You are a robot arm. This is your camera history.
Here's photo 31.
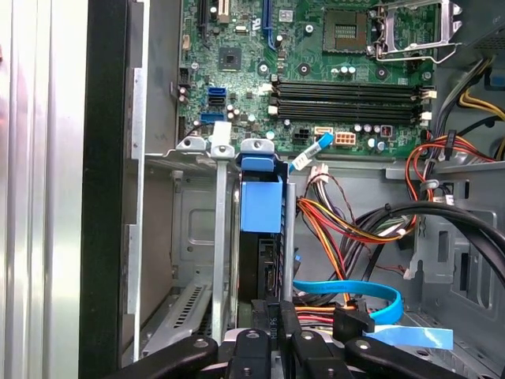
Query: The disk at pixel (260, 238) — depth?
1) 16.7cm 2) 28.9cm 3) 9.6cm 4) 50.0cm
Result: 1
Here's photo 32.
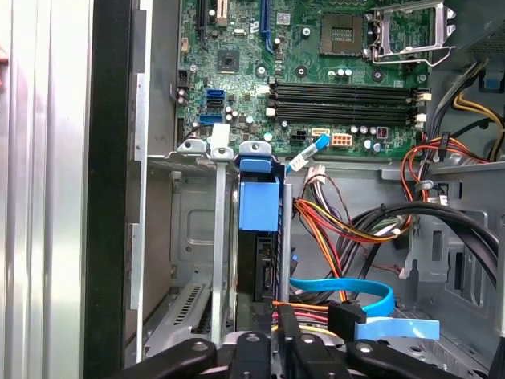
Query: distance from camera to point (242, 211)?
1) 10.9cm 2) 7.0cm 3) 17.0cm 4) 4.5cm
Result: 3
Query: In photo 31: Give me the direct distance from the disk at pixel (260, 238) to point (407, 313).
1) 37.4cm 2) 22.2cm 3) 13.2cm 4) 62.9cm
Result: 2
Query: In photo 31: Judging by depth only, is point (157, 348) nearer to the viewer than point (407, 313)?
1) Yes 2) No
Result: 1
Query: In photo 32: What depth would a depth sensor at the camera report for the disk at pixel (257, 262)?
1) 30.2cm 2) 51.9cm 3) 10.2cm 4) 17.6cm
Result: 4
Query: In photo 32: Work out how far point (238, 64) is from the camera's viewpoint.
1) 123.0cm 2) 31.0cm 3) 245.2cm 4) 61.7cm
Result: 2
